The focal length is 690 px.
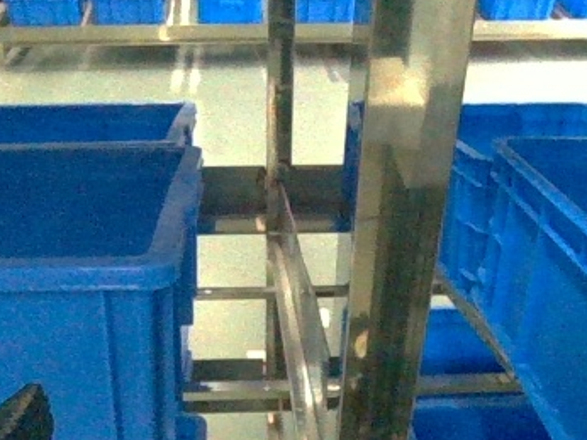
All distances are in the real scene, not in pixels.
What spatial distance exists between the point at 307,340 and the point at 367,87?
48.6 centimetres

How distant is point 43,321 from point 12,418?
32.3 cm

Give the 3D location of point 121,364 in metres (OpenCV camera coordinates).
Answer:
(-0.105, 0.088, 0.413)

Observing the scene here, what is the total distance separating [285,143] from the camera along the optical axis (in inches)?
42.21

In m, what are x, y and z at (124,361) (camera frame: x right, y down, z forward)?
(-0.103, 0.086, 0.412)

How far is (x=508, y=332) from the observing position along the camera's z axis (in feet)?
1.96

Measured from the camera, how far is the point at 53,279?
368 mm

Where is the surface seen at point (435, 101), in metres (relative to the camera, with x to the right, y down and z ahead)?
(0.053, -0.045, 0.263)

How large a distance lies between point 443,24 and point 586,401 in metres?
0.31

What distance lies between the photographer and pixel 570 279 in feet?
1.57

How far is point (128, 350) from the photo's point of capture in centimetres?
41.0

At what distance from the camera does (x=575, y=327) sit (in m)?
0.47

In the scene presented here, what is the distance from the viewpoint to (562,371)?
0.49 m

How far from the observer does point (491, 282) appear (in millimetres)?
642

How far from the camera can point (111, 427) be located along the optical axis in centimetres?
42.5

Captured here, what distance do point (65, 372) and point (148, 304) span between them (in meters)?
0.07
